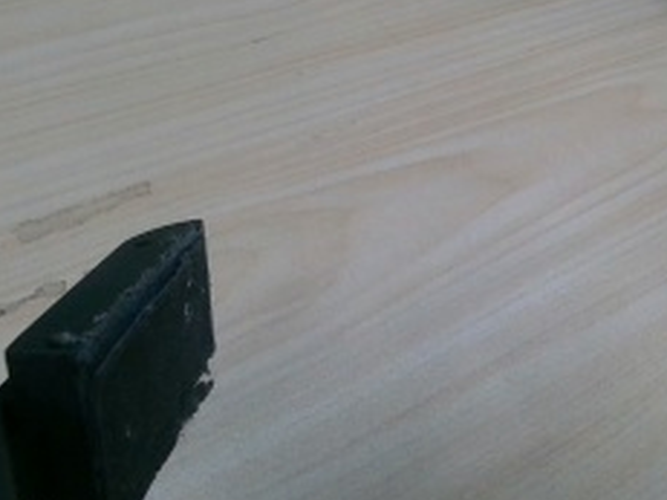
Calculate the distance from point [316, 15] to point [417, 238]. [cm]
Roughly 11.7 centimeters.
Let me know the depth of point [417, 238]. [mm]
The camera is 180 millimeters from point [417, 238].
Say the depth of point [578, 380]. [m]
Roughly 0.153 meters.
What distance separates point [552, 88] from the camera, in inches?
Approximately 8.6 inches.
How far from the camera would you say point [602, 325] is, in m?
Looks like 0.162 meters.
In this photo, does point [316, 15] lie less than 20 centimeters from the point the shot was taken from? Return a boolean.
false
